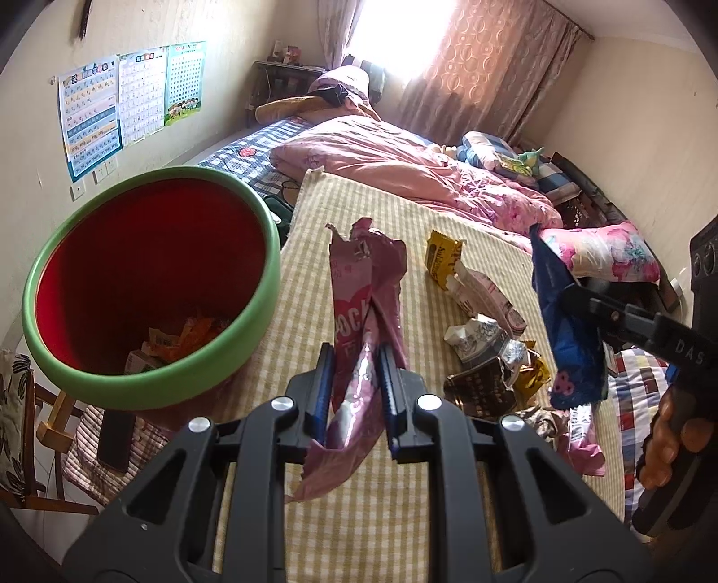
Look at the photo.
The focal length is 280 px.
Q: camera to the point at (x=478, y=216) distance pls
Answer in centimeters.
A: 113.2 cm
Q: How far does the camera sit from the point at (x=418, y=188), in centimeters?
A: 96.9 cm
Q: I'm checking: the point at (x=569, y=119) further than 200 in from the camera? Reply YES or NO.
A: NO
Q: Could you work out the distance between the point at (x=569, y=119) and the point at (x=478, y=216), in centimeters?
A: 208.8 cm
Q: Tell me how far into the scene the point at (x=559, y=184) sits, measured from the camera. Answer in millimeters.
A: 1516 mm
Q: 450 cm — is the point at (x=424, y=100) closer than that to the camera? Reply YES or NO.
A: YES
